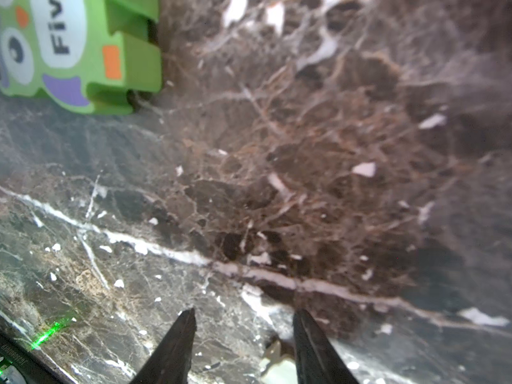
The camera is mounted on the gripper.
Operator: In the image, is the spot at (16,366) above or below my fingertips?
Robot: below
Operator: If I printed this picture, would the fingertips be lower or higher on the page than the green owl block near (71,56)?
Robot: lower
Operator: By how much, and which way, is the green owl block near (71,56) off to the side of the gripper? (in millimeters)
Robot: left: 57 mm
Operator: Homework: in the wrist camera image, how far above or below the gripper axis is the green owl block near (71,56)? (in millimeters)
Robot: up: 95 mm
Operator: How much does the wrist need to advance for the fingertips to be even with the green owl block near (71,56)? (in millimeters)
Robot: approximately 25 mm
